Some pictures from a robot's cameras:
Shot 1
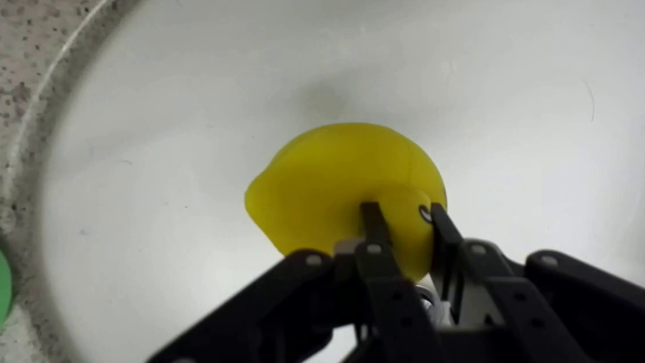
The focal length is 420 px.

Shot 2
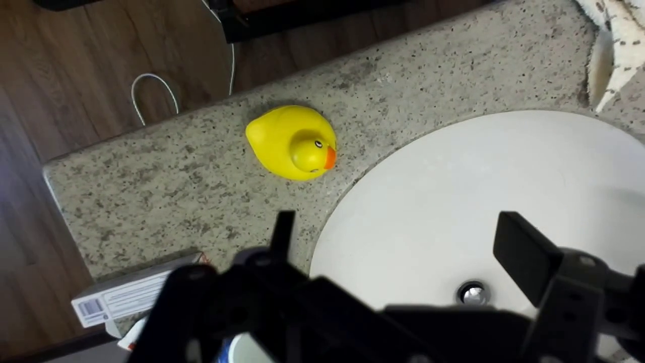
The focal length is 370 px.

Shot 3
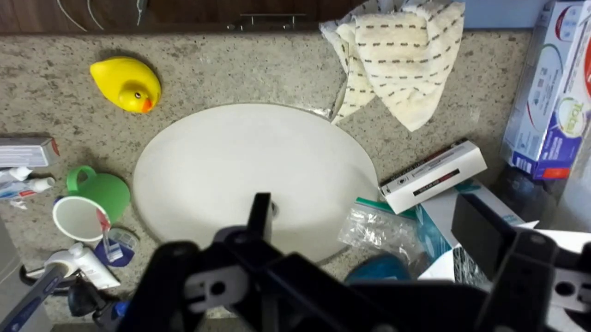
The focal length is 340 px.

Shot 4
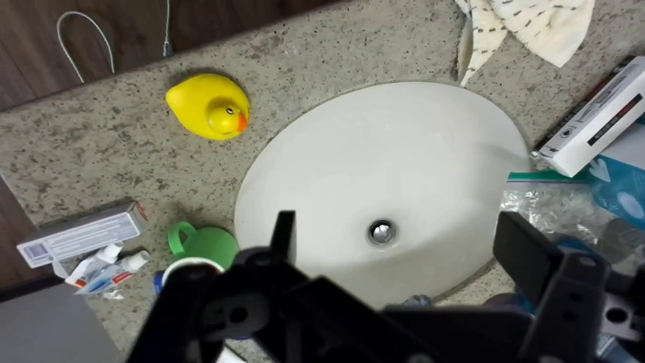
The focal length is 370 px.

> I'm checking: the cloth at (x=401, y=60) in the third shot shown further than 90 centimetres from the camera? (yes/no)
no
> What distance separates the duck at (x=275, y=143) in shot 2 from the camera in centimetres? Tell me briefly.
The duck at (x=275, y=143) in shot 2 sits about 35.2 centimetres away.
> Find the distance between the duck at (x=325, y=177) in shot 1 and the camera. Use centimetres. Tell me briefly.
Looks like 16.9 centimetres.
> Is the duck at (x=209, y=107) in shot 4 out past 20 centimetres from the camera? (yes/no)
yes
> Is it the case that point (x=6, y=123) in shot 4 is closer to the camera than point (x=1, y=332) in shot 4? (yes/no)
yes
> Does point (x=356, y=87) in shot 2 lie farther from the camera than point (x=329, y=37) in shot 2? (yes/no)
no
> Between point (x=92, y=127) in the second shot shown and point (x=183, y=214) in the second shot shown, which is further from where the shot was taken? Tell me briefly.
Point (x=92, y=127) in the second shot shown, it's more distant.
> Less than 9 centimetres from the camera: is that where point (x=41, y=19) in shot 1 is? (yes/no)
no
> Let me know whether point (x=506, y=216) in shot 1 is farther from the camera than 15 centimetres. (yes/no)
yes
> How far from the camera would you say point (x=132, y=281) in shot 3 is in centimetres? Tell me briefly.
About 70.2 centimetres.
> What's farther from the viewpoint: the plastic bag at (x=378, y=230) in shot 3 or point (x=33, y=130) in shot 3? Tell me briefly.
The plastic bag at (x=378, y=230) in shot 3 lies farther out.
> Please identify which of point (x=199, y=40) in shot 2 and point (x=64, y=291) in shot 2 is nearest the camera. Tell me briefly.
Point (x=199, y=40) in shot 2, it seems.
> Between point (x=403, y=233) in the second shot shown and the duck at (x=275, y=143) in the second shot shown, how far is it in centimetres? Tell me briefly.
Roughly 18.6 centimetres.
